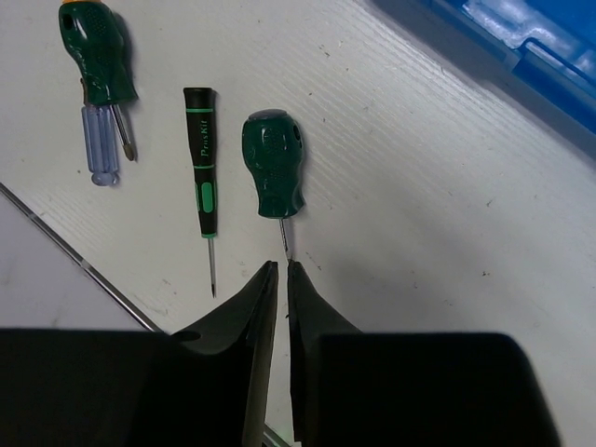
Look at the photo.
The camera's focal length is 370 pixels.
> How far away does the spot at (175, 135) sit from the point where this was shot? (Unit: mm) Format: JSON
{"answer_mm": 244}
> Please identify which of the spot at (289, 325) and the spot at (209, 186) is nearest the camera. Format: JSON
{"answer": "spot at (289, 325)"}
> Camera-to-spot at (562, 64) range? (Unit: mm) Format: JSON
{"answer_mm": 129}
> what is distance of the spot at (413, 264) to the camera
(Unit: mm) Format: JSON
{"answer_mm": 218}
